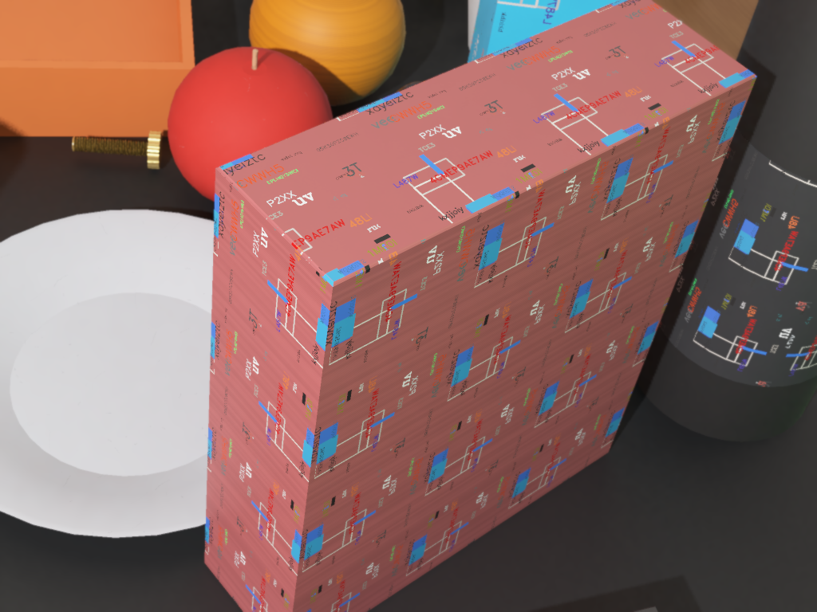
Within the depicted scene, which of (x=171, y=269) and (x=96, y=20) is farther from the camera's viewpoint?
(x=96, y=20)

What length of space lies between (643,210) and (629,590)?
0.179 m

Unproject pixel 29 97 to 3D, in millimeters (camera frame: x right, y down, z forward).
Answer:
(-190, -105, 673)

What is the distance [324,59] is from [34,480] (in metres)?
0.270

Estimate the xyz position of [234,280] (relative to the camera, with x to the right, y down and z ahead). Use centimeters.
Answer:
(-5.2, -0.8, 40.1)

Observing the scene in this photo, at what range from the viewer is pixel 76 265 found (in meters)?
0.619

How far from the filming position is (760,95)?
0.498 meters

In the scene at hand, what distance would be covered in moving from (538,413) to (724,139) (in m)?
0.126

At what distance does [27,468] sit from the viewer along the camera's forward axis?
1.779 feet

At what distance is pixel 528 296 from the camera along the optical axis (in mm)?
438

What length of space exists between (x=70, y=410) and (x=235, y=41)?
0.923 ft

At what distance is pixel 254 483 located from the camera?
0.456m

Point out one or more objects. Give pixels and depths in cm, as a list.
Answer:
- plate (106, 373): 58.8 cm

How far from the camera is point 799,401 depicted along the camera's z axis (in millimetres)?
602

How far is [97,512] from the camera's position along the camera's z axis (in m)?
0.526

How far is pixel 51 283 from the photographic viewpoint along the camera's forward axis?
61.2cm

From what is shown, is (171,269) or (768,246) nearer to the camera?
(768,246)

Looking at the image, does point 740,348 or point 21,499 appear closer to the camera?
point 21,499
